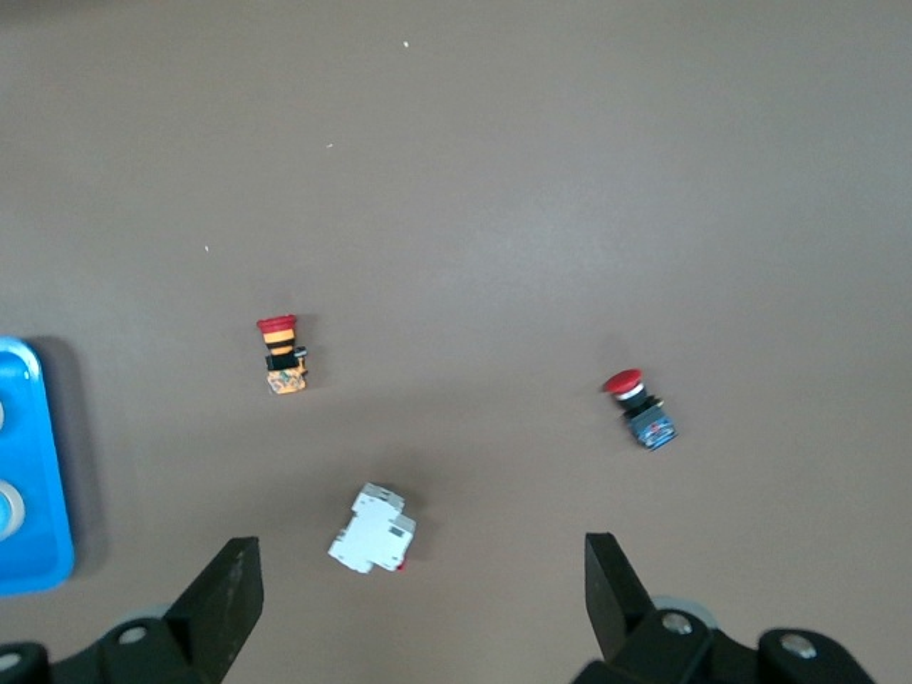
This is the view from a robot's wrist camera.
How much is the width of the white breaker @ (372, 527) (mm)? Return JSON. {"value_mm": 66}
